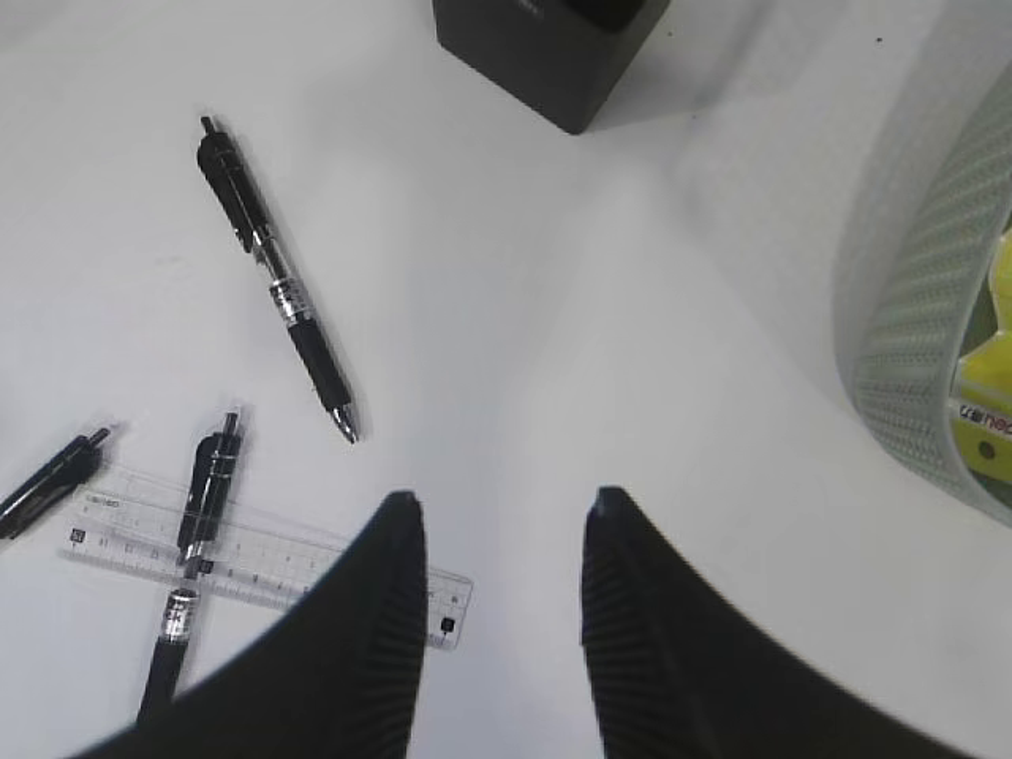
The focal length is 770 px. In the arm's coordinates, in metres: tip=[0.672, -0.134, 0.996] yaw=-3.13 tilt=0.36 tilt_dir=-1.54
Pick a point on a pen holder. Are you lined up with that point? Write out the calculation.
Pen holder: pixel (557, 54)
Spot straight below the gripper: (495, 380)
Error right in the image ≈ 0.021 m
Error up in the image ≈ 0.116 m
Image right, in the arm's axes = (cos(yaw), sin(yaw)) = (cos(-3.13), sin(-3.13)) = (-1.000, -0.012)
Image up, in the arm's axes = (-sin(yaw), cos(yaw)) = (0.012, -1.000)
Move = error right · image right + error up · image up = 0.021 · (-1.000, -0.012) + 0.116 · (0.012, -1.000) = (-0.020, -0.116) m
Target = tip + move = (0.672, -0.134) + (-0.020, -0.116) = (0.652, -0.250) m
Length of the move = √((-0.020)² + (-0.116)²) = 0.118 m
Lined up (within 0.02 m)? 0.118 ≥ 0.02, so no
